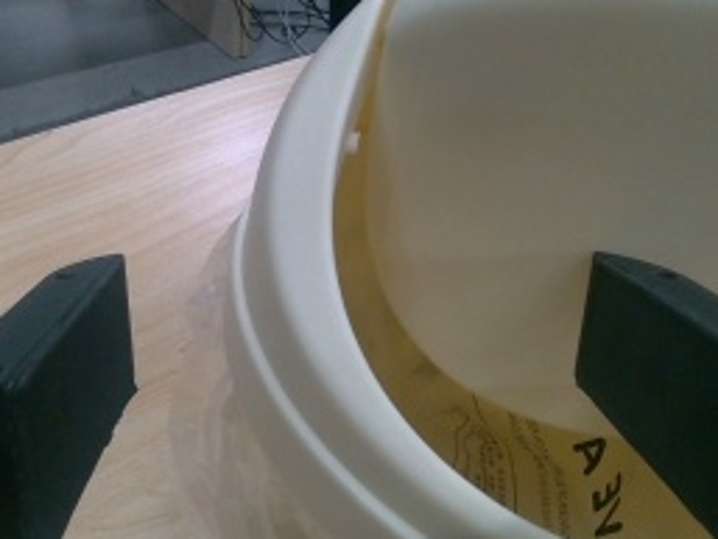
Q1. Is pixel (x=74, y=434) in excess of 10 cm from the lens? (yes/no)
A1. no

Q2. Depth to pixel (x=481, y=506), please. Tell me briefly.
A2. The scene depth at pixel (x=481, y=506) is 7.3 cm.

Q3. How far back from the lens is pixel (x=233, y=32)? Answer in a sentence.
A3. Seen from the camera, pixel (x=233, y=32) lies at a depth of 163.9 cm.

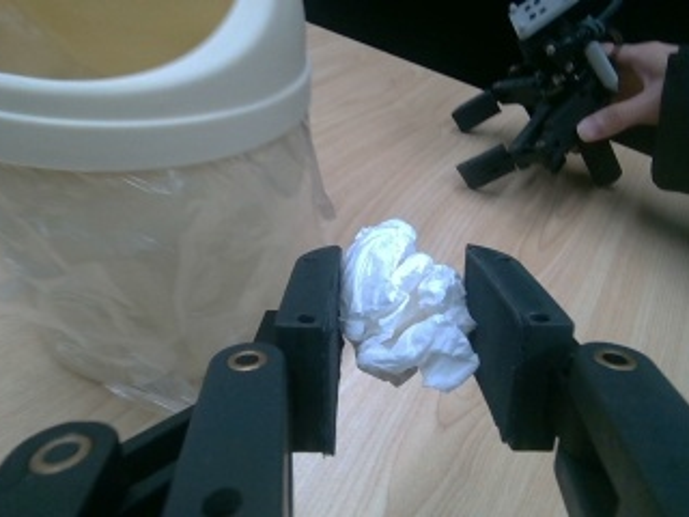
Q4. Is pixel (x=113, y=33) in excess of 24 cm from the lens? (yes/no)
A4. no

Q5. Depth to pixel (x=80, y=201), please. Tell me briefly.
A5. The scene depth at pixel (x=80, y=201) is 13.3 cm.

Q6. How far back from the lens is pixel (x=334, y=259)? Answer in a sentence.
A6. Seen from the camera, pixel (x=334, y=259) lies at a depth of 9.8 cm.

